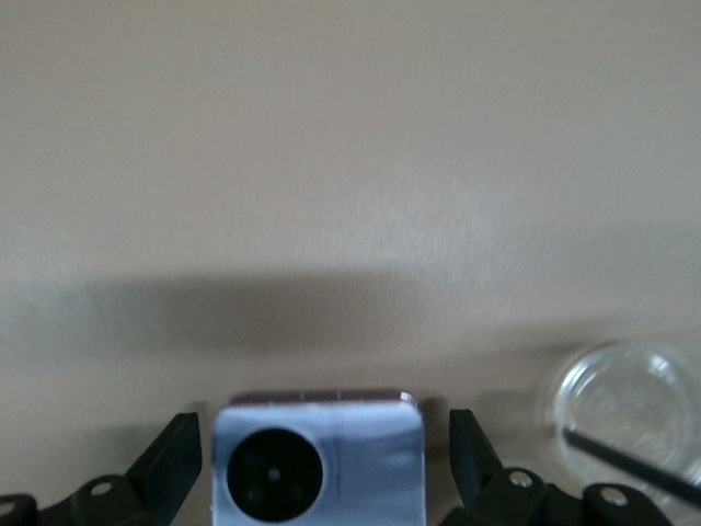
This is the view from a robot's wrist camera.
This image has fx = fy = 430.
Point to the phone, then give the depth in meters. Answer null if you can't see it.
x=318, y=460, 0.144 metres
